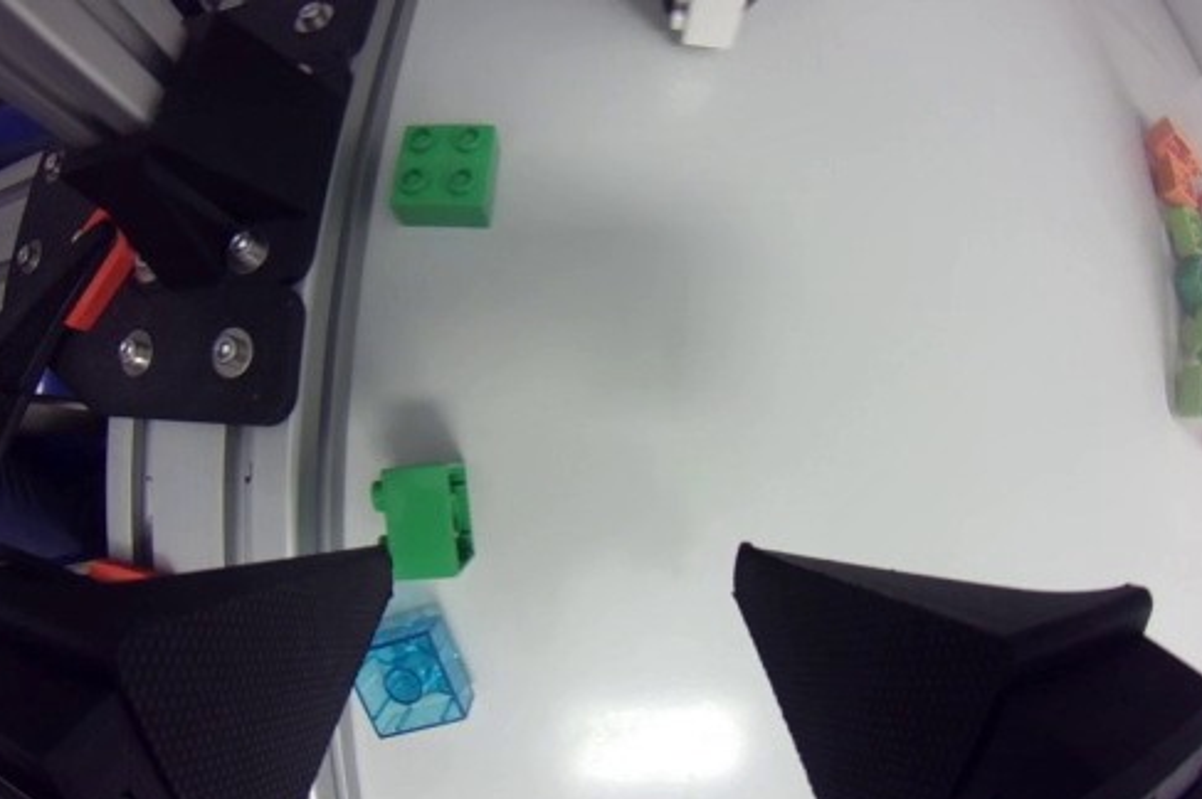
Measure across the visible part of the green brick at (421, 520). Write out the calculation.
Physical size ≈ 3.2 cm
Edge pixels: (416, 464), (428, 580)
Size in pixels = sqrt((428 - 416)^2 + (580 - 464)^2) = 117 px
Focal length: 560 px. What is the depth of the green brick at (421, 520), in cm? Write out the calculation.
Distance = focal length * physical size / size in pixels = 560 * 3.2 / 117 = 15.3 cm
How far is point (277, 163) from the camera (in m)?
0.124
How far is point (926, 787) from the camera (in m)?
0.043
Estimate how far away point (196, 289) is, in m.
0.136
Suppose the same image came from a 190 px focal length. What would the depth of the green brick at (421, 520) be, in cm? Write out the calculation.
Distance = focal length * physical size / size in pixels = 190 * 3.2 / 117 = 5.2 cm
